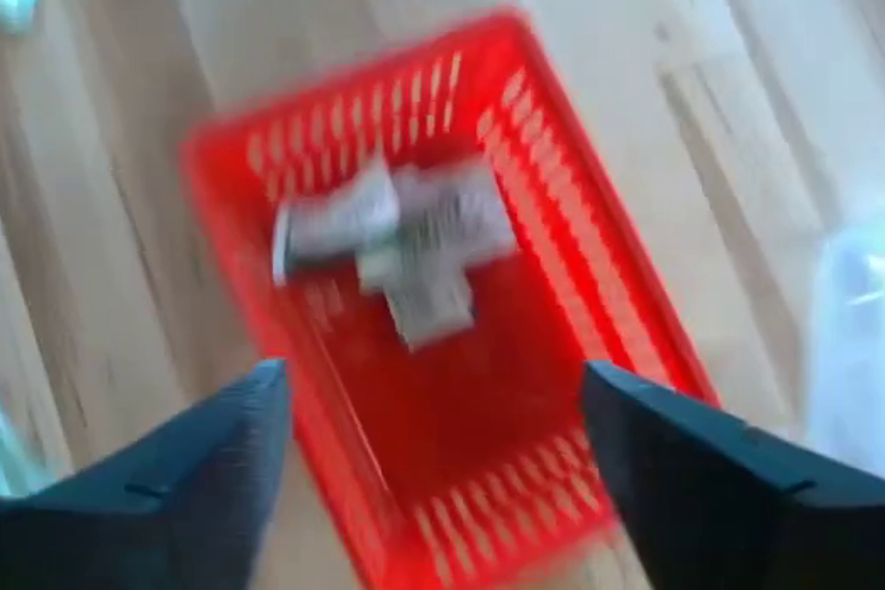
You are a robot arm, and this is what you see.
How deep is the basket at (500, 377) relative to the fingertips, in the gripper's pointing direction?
8.8 cm
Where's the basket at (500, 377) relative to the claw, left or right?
Right
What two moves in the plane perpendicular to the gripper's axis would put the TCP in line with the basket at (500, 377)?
Right 3.3 cm and down 5.0 cm
